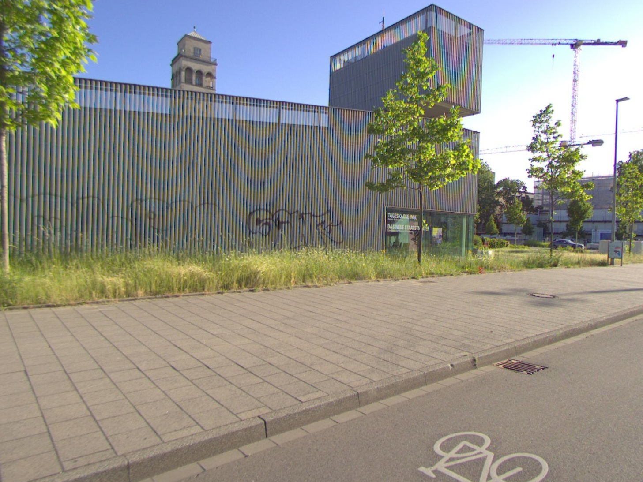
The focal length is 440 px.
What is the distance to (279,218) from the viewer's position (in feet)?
61.3

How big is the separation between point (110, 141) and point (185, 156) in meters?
2.56

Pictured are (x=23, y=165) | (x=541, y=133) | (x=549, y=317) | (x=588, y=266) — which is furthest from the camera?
(x=541, y=133)

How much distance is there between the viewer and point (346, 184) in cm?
2063

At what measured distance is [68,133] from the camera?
14.1m

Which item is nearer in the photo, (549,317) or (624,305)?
(549,317)

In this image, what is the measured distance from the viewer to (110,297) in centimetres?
777

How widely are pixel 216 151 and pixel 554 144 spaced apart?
16.8m

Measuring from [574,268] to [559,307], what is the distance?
11.2 meters

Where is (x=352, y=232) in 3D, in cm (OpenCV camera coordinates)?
(151, -41, 2096)

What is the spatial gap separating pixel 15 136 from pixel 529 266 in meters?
19.1

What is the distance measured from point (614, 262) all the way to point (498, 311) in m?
19.7

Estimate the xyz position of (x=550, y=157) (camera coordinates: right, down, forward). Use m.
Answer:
(11.96, -4.21, 22.66)

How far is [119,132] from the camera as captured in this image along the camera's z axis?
1498cm

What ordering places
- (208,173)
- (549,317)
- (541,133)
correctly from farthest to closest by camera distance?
(541,133)
(208,173)
(549,317)

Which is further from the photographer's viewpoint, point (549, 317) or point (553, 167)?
point (553, 167)

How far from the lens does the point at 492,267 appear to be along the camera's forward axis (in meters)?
16.7

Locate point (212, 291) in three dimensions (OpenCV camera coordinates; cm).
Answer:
(-219, 99, 884)

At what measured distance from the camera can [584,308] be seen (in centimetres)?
897

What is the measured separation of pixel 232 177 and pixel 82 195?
5322mm

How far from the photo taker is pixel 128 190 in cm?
1521

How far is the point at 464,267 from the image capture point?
646 inches
